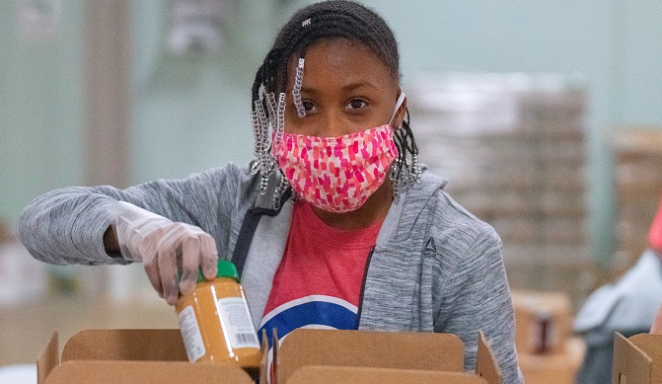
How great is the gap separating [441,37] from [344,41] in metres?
8.52

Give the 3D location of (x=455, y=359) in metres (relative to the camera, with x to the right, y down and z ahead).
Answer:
(0.15, 0.21, 2.23)

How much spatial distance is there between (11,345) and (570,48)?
3938mm

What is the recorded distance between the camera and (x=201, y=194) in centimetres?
315

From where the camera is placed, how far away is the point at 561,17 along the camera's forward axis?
36.6 ft

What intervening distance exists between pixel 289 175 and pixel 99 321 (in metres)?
7.81

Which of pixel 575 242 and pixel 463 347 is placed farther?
pixel 575 242

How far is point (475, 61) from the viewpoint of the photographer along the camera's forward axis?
1133cm

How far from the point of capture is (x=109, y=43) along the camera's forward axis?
11.6 m

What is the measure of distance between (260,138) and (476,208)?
7216mm

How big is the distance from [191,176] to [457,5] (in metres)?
8.24

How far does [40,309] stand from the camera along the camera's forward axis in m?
11.3

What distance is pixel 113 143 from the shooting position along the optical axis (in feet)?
38.3

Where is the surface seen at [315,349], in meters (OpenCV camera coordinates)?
(-0.02, 0.19, 2.21)

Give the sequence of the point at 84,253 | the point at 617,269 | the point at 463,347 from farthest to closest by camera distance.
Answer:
the point at 617,269
the point at 84,253
the point at 463,347

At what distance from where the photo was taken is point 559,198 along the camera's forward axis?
10357 mm

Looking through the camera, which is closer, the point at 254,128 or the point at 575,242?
the point at 254,128

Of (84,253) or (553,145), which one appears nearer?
(84,253)

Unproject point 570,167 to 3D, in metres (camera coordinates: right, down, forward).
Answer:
(1.38, -0.14, 10.36)

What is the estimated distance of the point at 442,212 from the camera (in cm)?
299

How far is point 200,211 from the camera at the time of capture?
10.3ft

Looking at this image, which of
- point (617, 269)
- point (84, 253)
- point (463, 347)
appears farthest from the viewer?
point (617, 269)

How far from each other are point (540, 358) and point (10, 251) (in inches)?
189
